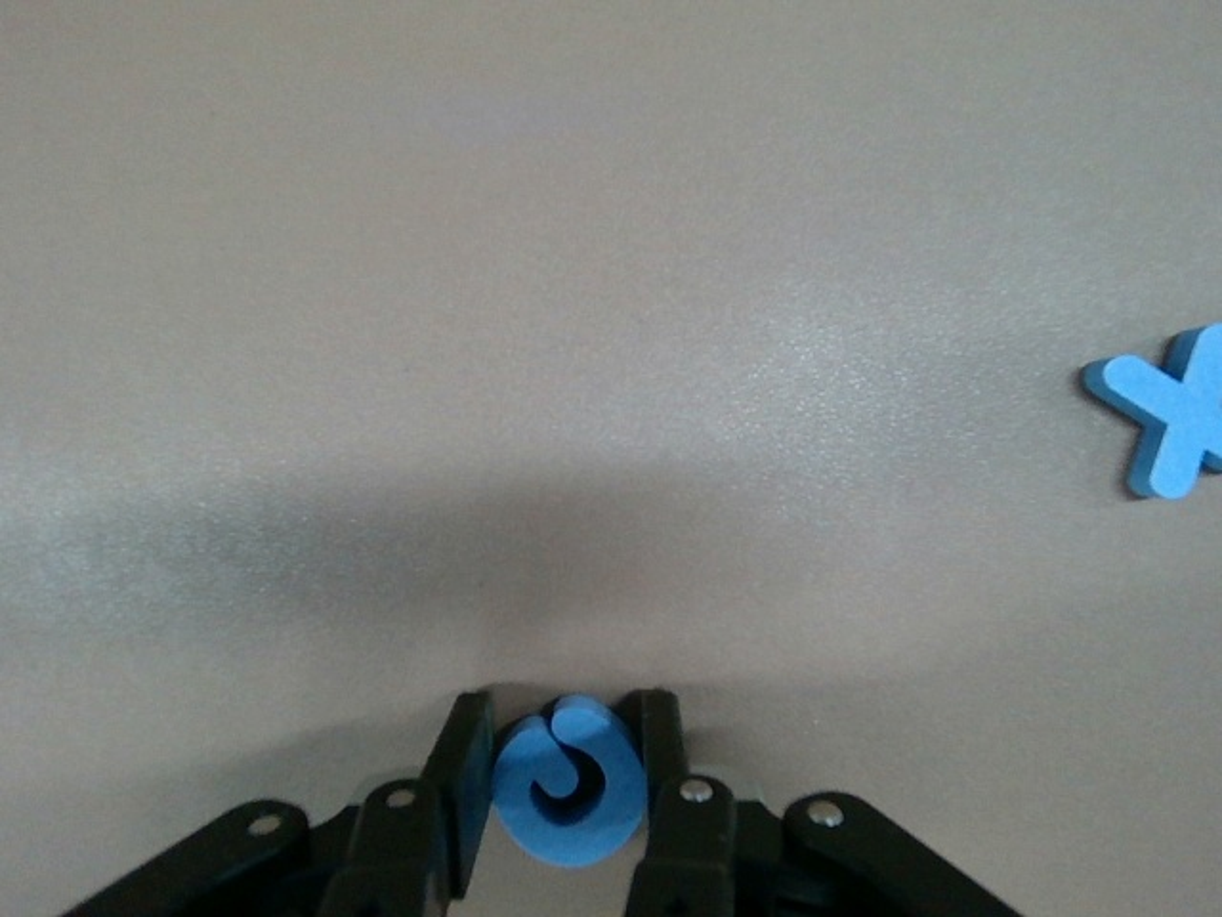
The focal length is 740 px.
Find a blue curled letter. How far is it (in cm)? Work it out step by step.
Position in the image: (569, 826)
Opposite edges: (534, 715), (605, 856)
Size in the image = √((605 − 534)² + (856 − 715)²) = 158 px
Real size ≈ 3.0 cm
Depth = focal length × real size / size in the image = 740 × 3.0 / 158 = 14.1 cm
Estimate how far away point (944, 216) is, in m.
0.158
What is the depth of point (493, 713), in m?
0.156
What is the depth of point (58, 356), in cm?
16.2
